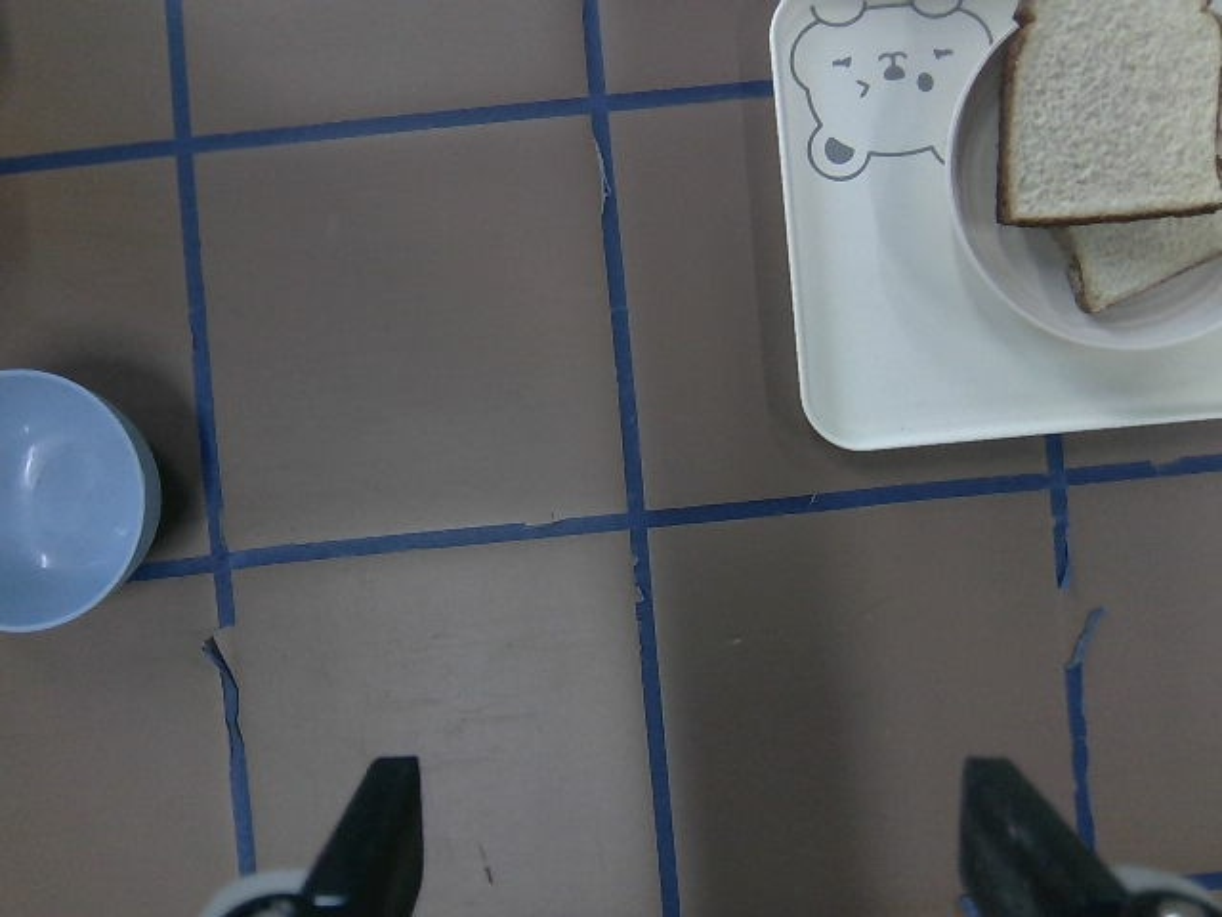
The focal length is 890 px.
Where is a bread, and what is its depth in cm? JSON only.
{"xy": [1117, 258], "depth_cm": 48.4}
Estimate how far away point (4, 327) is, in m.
0.509
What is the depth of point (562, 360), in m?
0.506
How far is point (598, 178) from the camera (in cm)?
50.6
